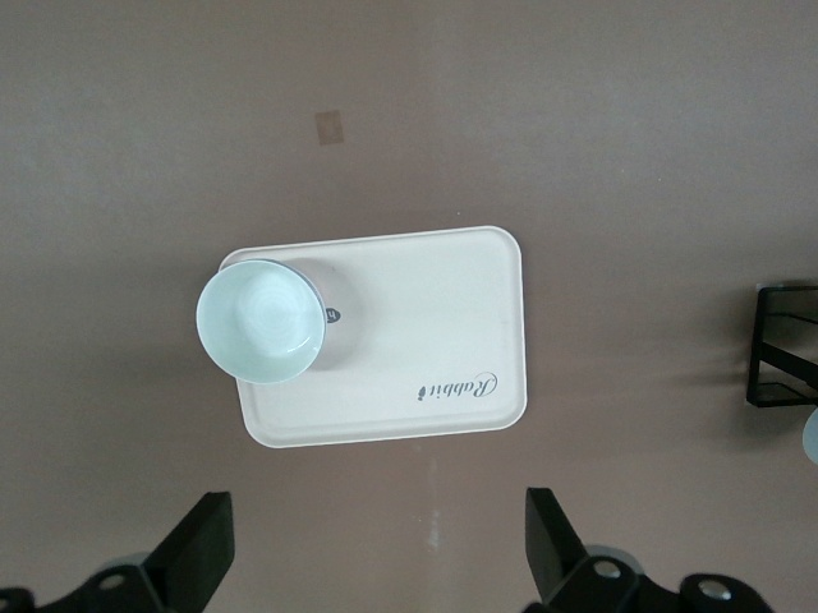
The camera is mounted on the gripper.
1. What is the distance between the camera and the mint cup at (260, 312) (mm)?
494
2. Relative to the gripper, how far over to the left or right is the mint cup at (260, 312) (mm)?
left 143
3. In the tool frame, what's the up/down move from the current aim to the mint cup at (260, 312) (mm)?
up 33
